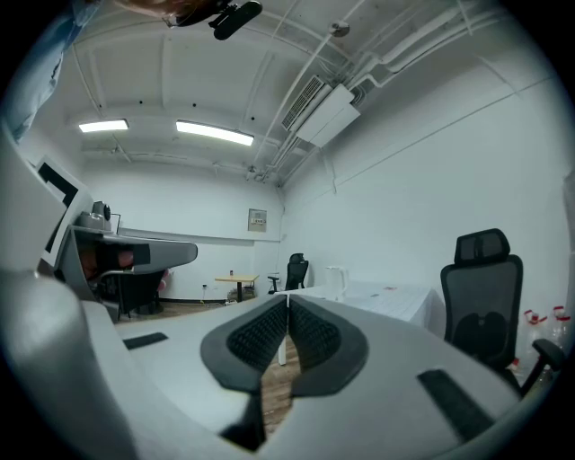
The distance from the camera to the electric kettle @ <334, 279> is 88 cm.
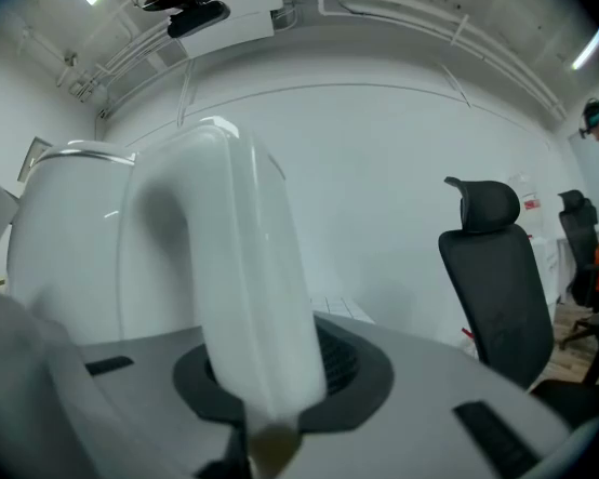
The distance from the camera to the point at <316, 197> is 80 cm.
